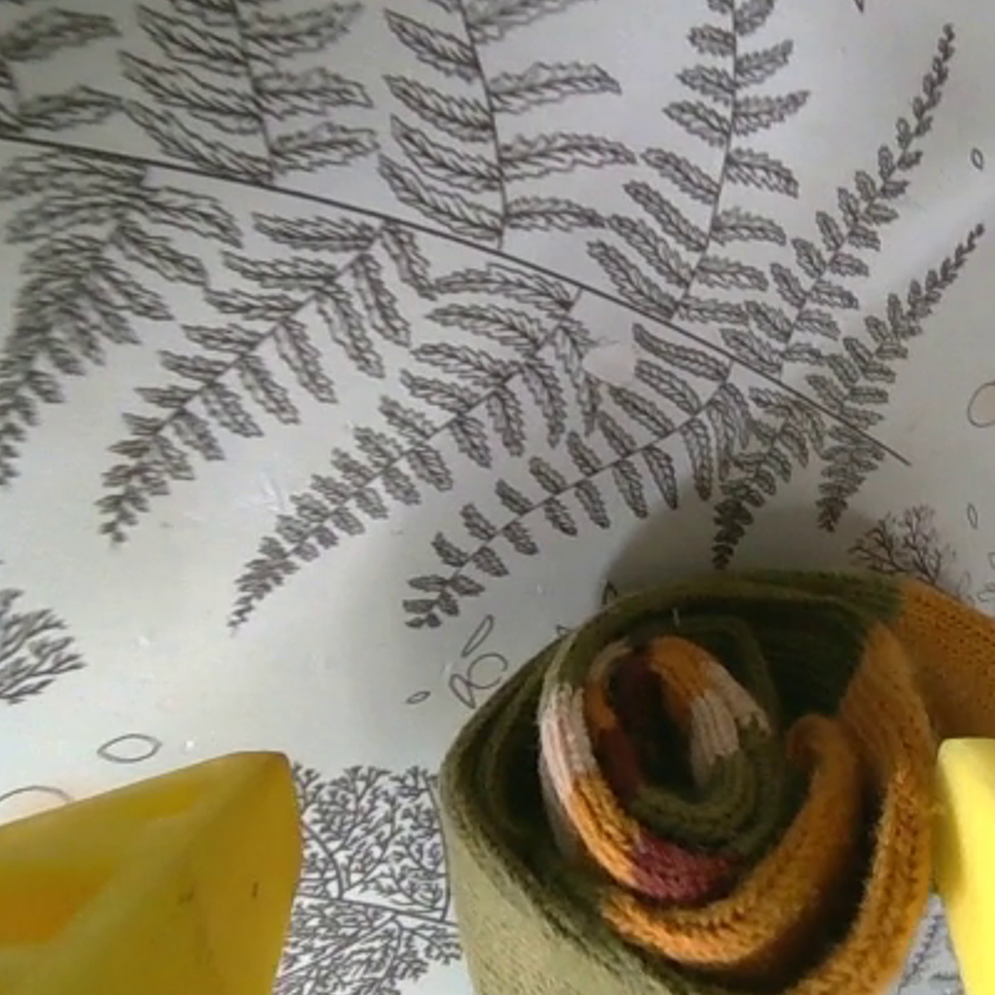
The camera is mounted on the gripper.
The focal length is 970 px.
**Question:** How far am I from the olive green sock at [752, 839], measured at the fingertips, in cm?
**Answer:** 1.7 cm

